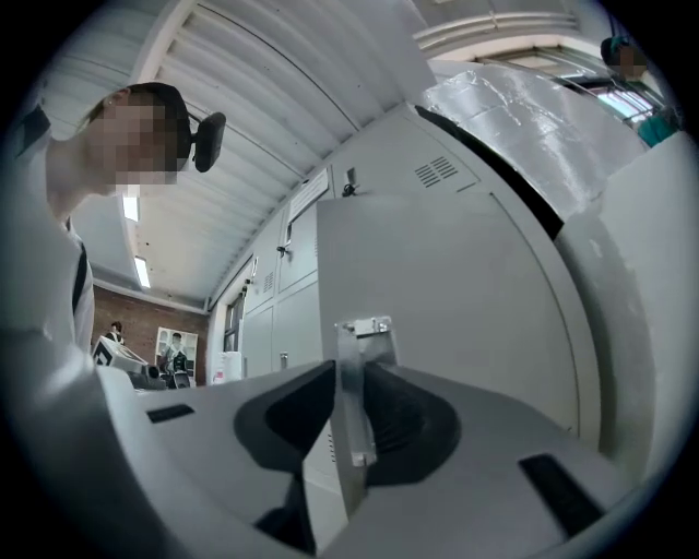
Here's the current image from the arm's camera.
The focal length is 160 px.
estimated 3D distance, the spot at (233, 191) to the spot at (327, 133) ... 120.5 centimetres
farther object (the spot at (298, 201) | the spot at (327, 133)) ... the spot at (327, 133)
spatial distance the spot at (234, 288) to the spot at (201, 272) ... 78.9 centimetres
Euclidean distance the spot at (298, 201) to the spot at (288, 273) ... 31.1 centimetres
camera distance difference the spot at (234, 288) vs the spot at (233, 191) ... 133.6 centimetres
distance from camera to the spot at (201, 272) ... 260.3 centimetres
